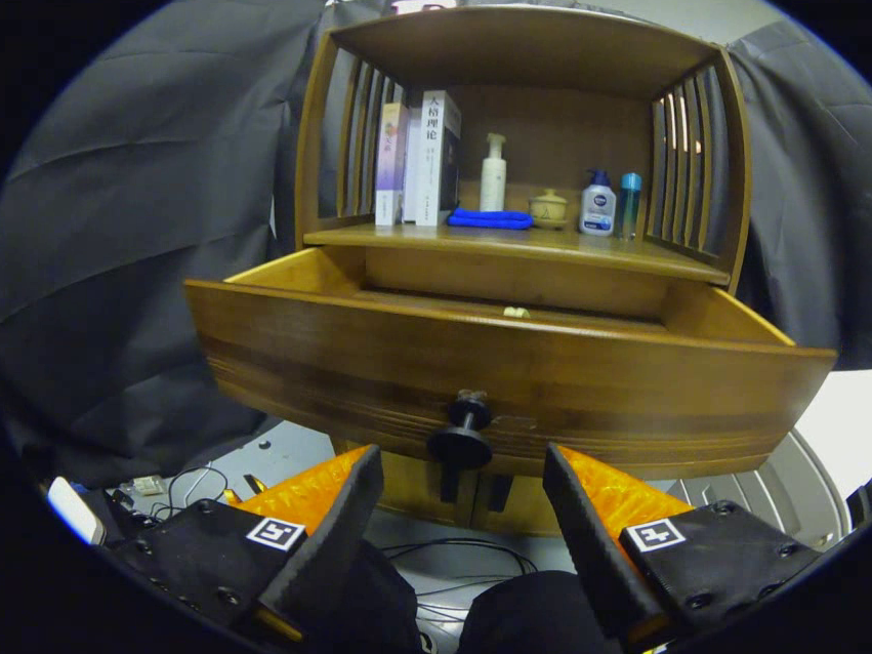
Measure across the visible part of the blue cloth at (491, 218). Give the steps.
True size ≈ 13.2 cm
Edge pixels: (450, 216), (532, 221)
Size in pixels = √((532 - 450)² + (221 - 216)²) = 82 px
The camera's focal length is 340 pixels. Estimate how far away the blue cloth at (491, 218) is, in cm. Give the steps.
Depth = focal length × true size / size in pixels = 340 × 13.2 / 82 = 54.7 cm
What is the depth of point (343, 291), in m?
0.47
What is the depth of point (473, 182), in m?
0.64
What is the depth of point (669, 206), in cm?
48.3
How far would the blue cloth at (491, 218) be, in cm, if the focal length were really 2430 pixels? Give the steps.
Depth = focal length × true size / size in pixels = 2430 × 13.2 / 82 = 391.2 cm
